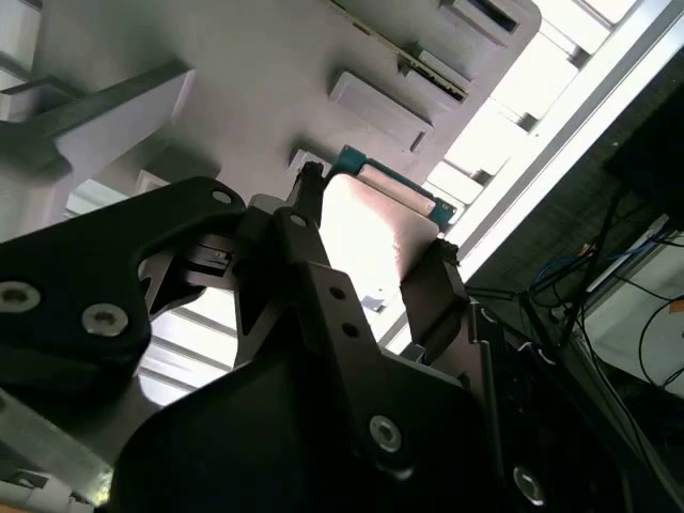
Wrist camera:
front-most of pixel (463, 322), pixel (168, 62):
pixel (463, 322)
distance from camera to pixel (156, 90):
18.8 cm
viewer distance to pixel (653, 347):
128.4 cm
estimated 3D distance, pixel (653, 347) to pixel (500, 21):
146.0 cm
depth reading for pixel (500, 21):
19.2 cm
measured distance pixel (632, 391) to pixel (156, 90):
179.1 cm
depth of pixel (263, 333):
9.5 cm
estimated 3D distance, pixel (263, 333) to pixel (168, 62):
18.7 cm
